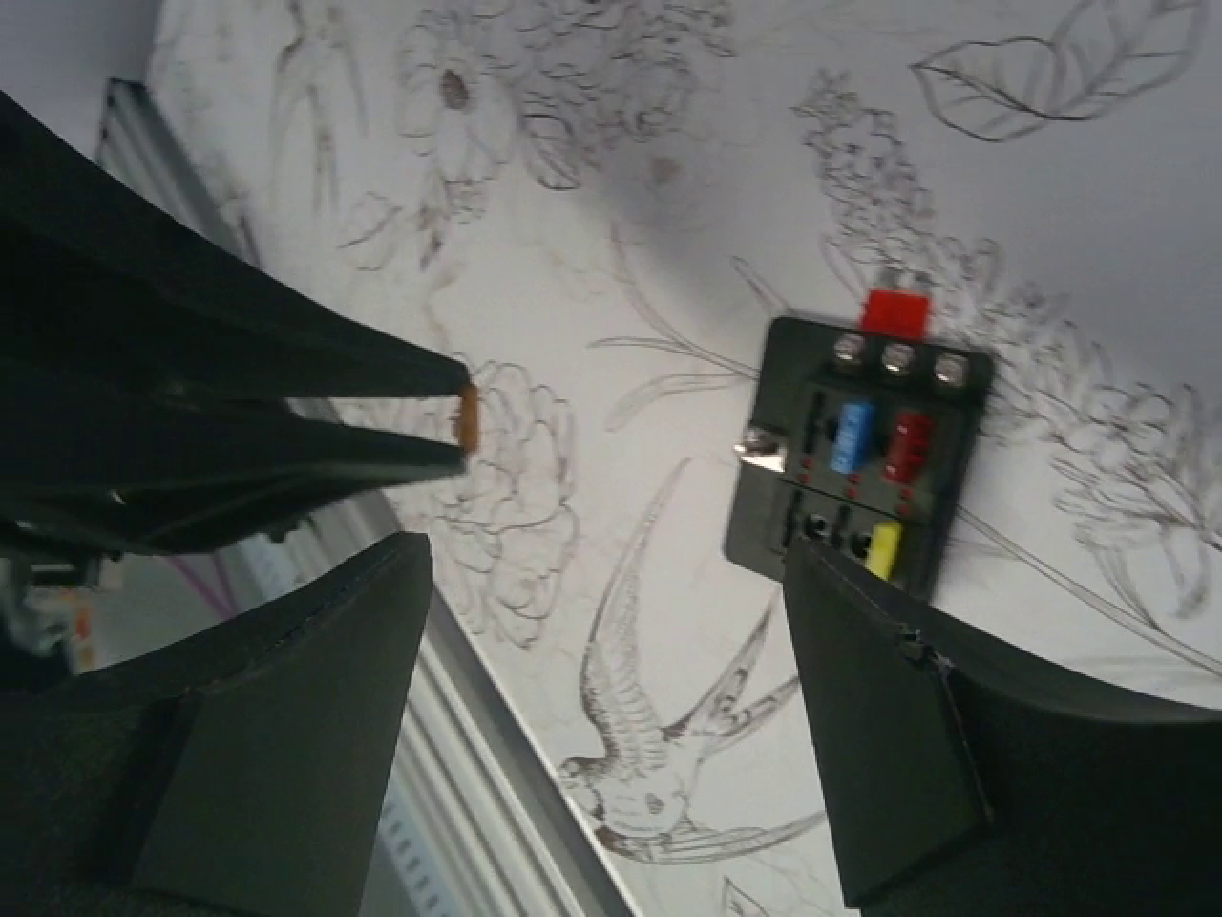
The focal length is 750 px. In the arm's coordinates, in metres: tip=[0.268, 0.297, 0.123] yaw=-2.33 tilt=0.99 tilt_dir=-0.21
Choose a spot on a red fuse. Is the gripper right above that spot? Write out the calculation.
Red fuse: pixel (913, 428)
Going straight down, the gripper lands at: (802, 501)
Offset right in the image ≈ 0.035 m
Offset up in the image ≈ 0.023 m
Image right, in the arm's axes = (cos(yaw), sin(yaw)) = (cos(-2.33), sin(-2.33)) = (-0.688, -0.725)
Image up, in the arm's axes = (-sin(yaw), cos(yaw)) = (0.725, -0.688)
Move = offset right · image right + offset up · image up = 0.035 · (-0.688, -0.725) + 0.023 · (0.725, -0.688) = (-0.007, -0.041) m
Goal = tip + move = (0.268, 0.297) + (-0.007, -0.041) = (0.261, 0.256) m
Distance to move = √((-0.007)² + (-0.041)²) = 0.042 m
Lined up (within 0.02 m)? 0.042 ≥ 0.02, so no
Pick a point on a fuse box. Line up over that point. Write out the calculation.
Fuse box: pixel (854, 449)
Going straight down, the gripper lands at: (802, 501)
Offset right in the image ≈ 0.020 m
Offset up in the image ≈ 0.017 m
Image right, in the arm's axes = (cos(yaw), sin(yaw)) = (cos(-2.33), sin(-2.33)) = (-0.688, -0.725)
Image up, in the arm's axes = (-sin(yaw), cos(yaw)) = (0.725, -0.688)
Move = offset right · image right + offset up · image up = 0.020 · (-0.688, -0.725) + 0.017 · (0.725, -0.688) = (-0.001, -0.026) m
Goal = tip + move = (0.268, 0.297) + (-0.001, -0.026) = (0.267, 0.271) m
Distance to move = √((-0.001)² + (-0.026)²) = 0.026 m
Already lined up (within 0.02 m)? 0.026 ≥ 0.02, so no
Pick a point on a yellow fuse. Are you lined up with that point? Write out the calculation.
Yellow fuse: pixel (884, 543)
Going straight down, the gripper lands at: (802, 501)
Offset right in the image ≈ 0.028 m
Offset up in the image ≈ -0.008 m
Image right, in the arm's axes = (cos(yaw), sin(yaw)) = (cos(-2.33), sin(-2.33)) = (-0.688, -0.725)
Image up, in the arm's axes = (-sin(yaw), cos(yaw)) = (0.725, -0.688)
Move = offset right · image right + offset up · image up = 0.028 · (-0.688, -0.725) + (-0.008) · (0.725, -0.688) = (-0.025, -0.015) m
Goal = tip + move = (0.268, 0.297) + (-0.025, -0.015) = (0.243, 0.282) m
Distance to move = √((-0.025)² + (-0.015)²) = 0.029 m
Lined up (within 0.02 m)? 0.029 ≥ 0.02, so no
